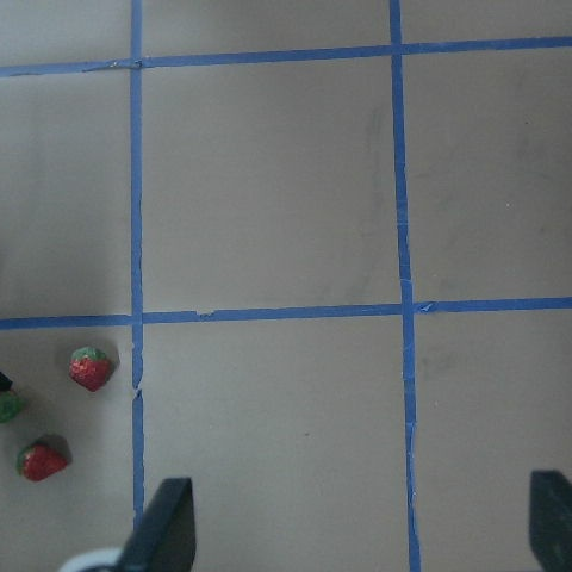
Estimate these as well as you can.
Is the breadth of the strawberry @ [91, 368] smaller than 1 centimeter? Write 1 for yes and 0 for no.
0
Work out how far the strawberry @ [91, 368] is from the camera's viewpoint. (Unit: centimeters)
47
